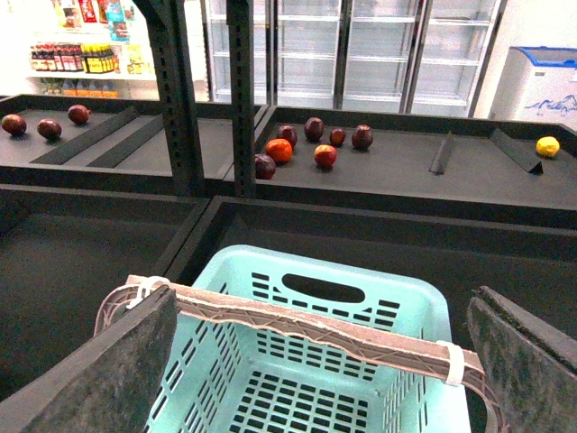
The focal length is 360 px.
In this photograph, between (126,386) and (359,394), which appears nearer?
(126,386)

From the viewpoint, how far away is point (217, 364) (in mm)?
452

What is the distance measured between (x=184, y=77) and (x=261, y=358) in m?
0.580

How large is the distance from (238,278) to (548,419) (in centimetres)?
43.8

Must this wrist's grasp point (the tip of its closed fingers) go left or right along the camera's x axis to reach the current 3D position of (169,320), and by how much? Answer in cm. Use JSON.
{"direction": "left", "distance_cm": 4.0}

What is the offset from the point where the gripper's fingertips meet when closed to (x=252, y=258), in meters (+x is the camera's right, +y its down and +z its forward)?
(-0.055, 0.028, 0.373)

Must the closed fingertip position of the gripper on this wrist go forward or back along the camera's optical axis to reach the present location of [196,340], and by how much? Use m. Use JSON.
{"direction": "forward", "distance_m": 0.298}

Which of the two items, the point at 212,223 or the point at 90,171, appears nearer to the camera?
the point at 212,223

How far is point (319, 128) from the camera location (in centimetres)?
146.8

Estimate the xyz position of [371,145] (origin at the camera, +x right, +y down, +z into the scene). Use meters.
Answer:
(0.335, -0.301, 1.443)

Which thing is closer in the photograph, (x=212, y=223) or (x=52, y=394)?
(x=52, y=394)

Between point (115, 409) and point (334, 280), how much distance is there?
378 mm

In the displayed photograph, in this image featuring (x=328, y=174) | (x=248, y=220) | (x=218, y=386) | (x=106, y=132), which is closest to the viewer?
(x=218, y=386)

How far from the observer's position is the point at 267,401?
1.601ft

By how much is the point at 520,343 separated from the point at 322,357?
45.6cm

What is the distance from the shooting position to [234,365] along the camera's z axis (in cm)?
50.6

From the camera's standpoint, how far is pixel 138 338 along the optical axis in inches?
3.08

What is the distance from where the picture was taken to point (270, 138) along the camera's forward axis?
57.87 inches

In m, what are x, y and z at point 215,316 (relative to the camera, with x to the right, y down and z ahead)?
(-0.053, 0.069, 0.261)

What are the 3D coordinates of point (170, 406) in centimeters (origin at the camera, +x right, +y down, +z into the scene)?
(-11.9, 18.8, 36.2)

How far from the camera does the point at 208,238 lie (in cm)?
75.5

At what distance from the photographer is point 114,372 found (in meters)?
0.070

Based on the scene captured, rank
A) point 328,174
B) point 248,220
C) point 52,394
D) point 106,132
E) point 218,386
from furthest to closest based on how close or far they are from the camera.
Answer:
point 106,132 → point 328,174 → point 248,220 → point 218,386 → point 52,394

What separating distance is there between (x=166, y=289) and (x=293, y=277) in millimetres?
396

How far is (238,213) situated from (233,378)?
0.428m

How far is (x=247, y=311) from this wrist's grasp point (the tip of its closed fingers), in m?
0.154

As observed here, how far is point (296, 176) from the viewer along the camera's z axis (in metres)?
1.174
